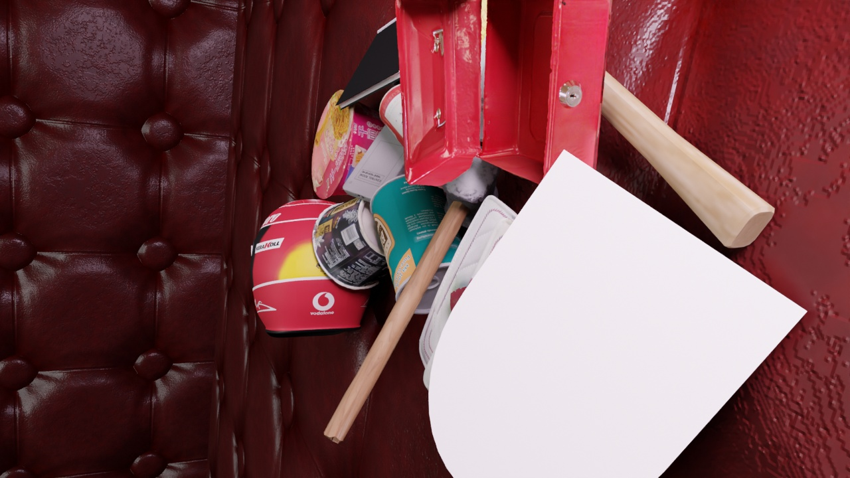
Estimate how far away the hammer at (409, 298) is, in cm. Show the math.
Opposite edges: (486, 161), (325, 431)
Actual size across the line of sight ≈ 32.1 cm
Apparent size = √((486 − 325)² + (431 − 161)²) = 314 px
Focal length ≈ 610 px
Depth = focal length × actual size ÷ apparent size = 610 × 32.1 ÷ 314 = 62.4 cm
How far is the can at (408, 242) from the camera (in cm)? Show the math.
Opposite edges: (391, 179), (428, 312)
Actual size across the line of sight ≈ 17.0 cm
Apparent size = √((428 − 391)² + (312 − 179)²) = 138 px
Depth = focal length × actual size ÷ apparent size = 610 × 17.0 ÷ 138 = 75.1 cm
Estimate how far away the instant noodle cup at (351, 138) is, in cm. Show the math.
Opposite edges: (369, 109), (318, 198)
Actual size across the line of sight ≈ 16.9 cm
Apparent size = √((369 − 318)² + (198 − 109)²) = 103 px
Depth = focal length × actual size ÷ apparent size = 610 × 16.9 ÷ 103 = 100.1 cm
